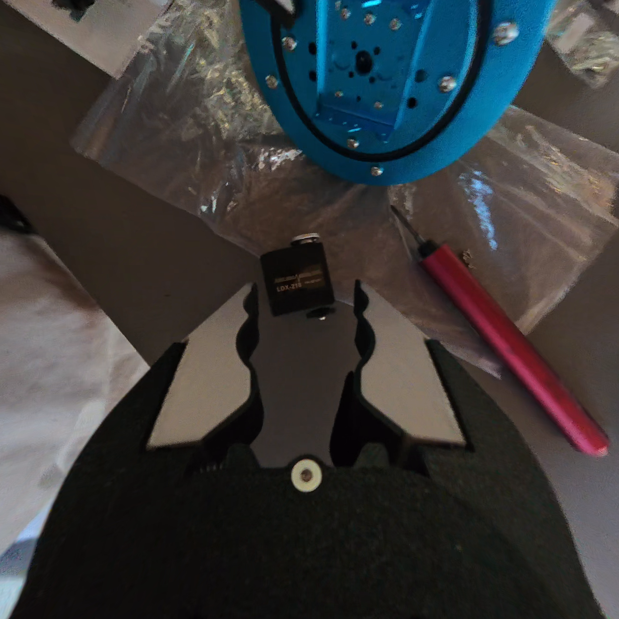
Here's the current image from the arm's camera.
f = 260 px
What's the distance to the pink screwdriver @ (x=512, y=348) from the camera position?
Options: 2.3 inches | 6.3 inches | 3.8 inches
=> 6.3 inches
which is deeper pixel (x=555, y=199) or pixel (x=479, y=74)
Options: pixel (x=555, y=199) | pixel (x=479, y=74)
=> pixel (x=555, y=199)
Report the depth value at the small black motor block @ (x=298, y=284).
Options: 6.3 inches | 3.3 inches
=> 6.3 inches
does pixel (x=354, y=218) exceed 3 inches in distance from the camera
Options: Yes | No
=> Yes
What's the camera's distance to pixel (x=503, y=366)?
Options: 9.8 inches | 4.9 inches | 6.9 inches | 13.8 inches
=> 6.9 inches
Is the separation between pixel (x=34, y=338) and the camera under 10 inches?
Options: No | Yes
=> Yes
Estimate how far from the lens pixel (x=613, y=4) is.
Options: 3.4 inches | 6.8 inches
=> 6.8 inches
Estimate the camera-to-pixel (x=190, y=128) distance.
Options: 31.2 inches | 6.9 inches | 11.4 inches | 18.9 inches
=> 6.9 inches
